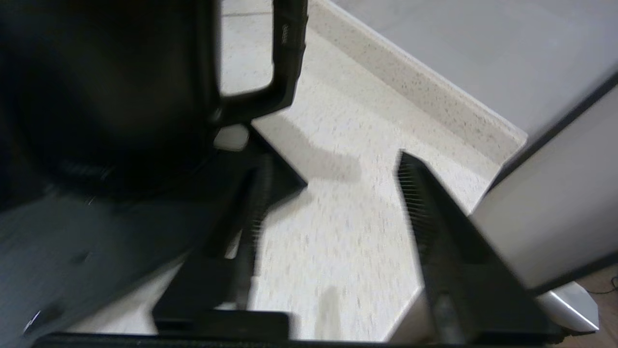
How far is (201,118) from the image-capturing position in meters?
0.21

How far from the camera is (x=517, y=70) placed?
0.35 m

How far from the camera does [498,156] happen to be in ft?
1.21

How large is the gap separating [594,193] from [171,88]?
0.42 meters

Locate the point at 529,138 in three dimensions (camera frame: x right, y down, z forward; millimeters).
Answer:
(262, -46, 369)

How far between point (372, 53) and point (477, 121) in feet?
0.56

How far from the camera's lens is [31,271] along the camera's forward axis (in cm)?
17.6

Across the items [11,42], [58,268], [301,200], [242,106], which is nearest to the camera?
[11,42]

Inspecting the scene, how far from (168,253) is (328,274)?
112 millimetres

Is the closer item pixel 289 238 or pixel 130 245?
pixel 130 245

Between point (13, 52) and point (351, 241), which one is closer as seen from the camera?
point (13, 52)

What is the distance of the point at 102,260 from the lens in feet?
0.62

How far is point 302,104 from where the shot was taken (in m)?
0.36

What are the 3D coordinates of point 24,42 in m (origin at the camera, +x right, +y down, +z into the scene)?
(-0.130, -0.061, 0.139)

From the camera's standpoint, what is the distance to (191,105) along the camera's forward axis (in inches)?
7.90

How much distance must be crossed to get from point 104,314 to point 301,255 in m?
0.13

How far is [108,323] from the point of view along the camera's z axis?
0.17 m

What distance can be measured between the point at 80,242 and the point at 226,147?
0.393 ft

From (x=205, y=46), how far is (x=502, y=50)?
1.096 ft

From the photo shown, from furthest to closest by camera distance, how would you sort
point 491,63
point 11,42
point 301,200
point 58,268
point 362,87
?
point 362,87
point 491,63
point 301,200
point 58,268
point 11,42

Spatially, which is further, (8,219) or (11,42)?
(8,219)

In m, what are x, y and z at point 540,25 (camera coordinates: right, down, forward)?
(0.239, -0.158, 0.319)

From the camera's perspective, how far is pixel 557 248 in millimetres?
383
